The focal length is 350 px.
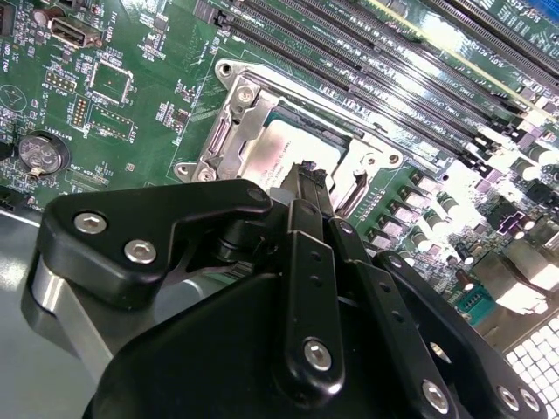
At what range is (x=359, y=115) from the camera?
16.5cm

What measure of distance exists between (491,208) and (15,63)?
0.252m

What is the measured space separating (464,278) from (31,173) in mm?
250

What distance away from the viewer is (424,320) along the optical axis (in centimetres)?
10.2

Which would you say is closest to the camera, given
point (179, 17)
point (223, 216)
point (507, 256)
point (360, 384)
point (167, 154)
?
point (360, 384)

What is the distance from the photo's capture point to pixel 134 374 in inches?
2.13

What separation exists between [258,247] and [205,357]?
53 mm

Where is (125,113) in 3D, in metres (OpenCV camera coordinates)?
(-0.074, -0.046, 0.166)

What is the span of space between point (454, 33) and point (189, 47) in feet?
0.380

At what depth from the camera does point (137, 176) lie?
18.3cm

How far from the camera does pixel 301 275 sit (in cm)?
8.3

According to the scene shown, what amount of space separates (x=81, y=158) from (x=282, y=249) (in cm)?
13.6

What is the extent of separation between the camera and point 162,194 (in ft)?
0.305

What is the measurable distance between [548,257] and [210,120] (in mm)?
194

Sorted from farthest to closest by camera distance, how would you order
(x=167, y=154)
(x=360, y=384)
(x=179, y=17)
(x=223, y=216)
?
1. (x=167, y=154)
2. (x=179, y=17)
3. (x=223, y=216)
4. (x=360, y=384)

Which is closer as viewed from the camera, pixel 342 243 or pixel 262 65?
pixel 342 243

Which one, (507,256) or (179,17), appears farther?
(507,256)

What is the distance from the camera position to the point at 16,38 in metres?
0.150

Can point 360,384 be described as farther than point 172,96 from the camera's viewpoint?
No

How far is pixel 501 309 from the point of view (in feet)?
0.703

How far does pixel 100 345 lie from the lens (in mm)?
65

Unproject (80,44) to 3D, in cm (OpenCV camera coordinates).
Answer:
(-8.1, -6.6, 13.9)

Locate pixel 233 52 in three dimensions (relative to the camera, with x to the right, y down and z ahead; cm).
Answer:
(-2.0, -6.9, 15.3)
